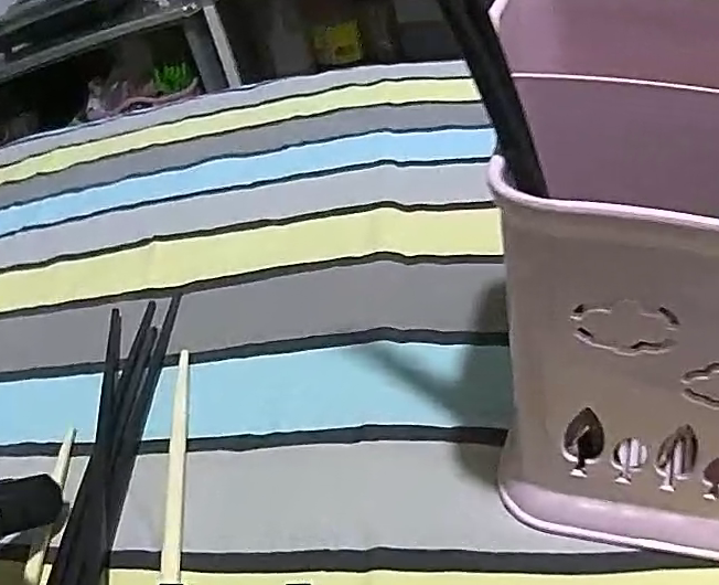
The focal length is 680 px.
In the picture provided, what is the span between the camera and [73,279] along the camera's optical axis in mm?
368

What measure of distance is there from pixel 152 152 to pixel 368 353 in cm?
31.3

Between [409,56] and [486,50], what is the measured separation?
142.0 cm

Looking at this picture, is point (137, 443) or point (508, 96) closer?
point (508, 96)

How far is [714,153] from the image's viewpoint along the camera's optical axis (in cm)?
15.8

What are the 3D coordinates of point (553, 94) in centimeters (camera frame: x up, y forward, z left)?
(5.2, 16.7, -5.1)

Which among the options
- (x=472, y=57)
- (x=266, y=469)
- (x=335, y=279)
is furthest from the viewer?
(x=335, y=279)

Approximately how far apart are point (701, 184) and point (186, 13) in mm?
1135

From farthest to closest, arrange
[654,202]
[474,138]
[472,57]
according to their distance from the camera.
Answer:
1. [474,138]
2. [654,202]
3. [472,57]

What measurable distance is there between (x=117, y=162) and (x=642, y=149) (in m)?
0.432

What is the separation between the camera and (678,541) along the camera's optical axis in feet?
0.589

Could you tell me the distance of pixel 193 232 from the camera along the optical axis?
38.0 centimetres

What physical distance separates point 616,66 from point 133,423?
22.5 centimetres

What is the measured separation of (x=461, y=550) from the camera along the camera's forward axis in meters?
0.194

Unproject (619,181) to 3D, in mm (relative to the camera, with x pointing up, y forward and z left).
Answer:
(32, 171, -69)

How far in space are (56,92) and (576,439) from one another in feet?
4.831

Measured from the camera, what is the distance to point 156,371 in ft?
0.942

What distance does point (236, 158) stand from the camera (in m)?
0.457

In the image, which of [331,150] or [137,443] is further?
[331,150]

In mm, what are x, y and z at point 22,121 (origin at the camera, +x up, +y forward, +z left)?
(419, 1378, 734)

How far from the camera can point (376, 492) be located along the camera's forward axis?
0.216 meters

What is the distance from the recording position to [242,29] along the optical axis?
1.313m

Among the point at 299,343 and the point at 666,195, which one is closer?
the point at 666,195
